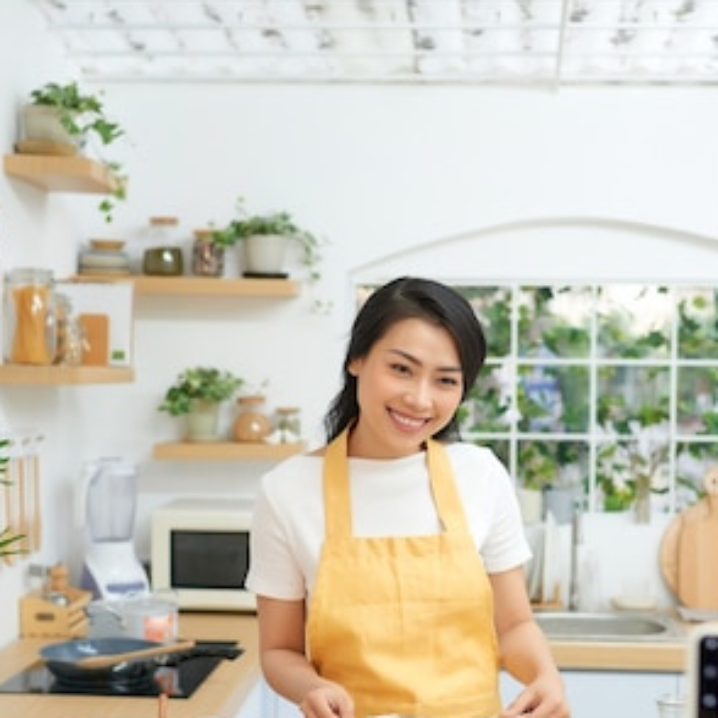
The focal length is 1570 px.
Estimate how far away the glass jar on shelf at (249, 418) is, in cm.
466.4
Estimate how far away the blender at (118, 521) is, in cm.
441.4
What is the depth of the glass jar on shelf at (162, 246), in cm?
464.1
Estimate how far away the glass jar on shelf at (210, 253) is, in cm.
463.7
